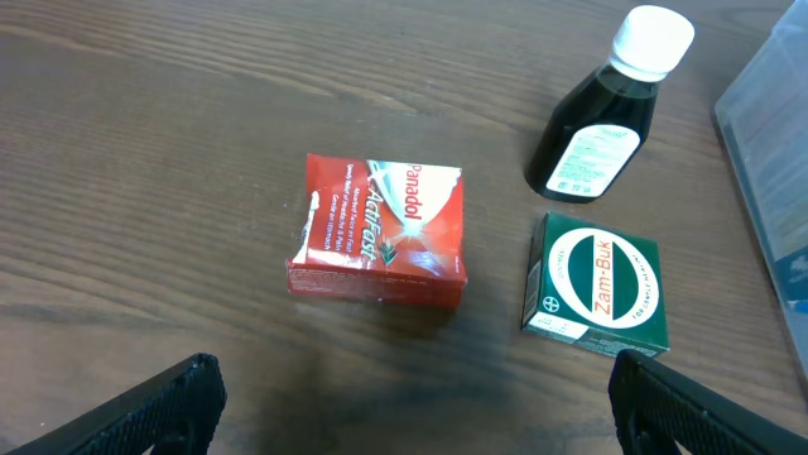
fingertip plane to the red Panadol box at (380, 230)	0.106 metres
sideways alignment to the red Panadol box at (380, 230)	left by 0.012 metres
fingertip proximity the green Zam-Buk box at (596, 281) or the dark bottle	the green Zam-Buk box
